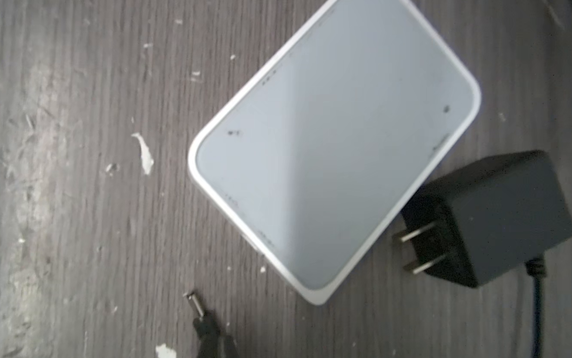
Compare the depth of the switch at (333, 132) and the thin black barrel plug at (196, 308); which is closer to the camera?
Of the switch at (333, 132) and the thin black barrel plug at (196, 308), the one in front from the camera's view is the thin black barrel plug.
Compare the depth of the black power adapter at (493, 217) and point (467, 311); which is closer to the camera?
Of the black power adapter at (493, 217) and point (467, 311), the one in front from the camera's view is the black power adapter at (493, 217).
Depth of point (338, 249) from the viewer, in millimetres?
In this image, the depth of point (338, 249) is roughly 131 millimetres.
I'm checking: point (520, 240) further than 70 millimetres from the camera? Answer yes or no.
Yes.
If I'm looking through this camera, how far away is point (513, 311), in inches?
The range from the camera to point (513, 311) is 6.4 inches.
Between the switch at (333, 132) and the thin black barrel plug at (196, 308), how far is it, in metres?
The vector from the thin black barrel plug at (196, 308) to the switch at (333, 132) has a length of 0.089 metres.
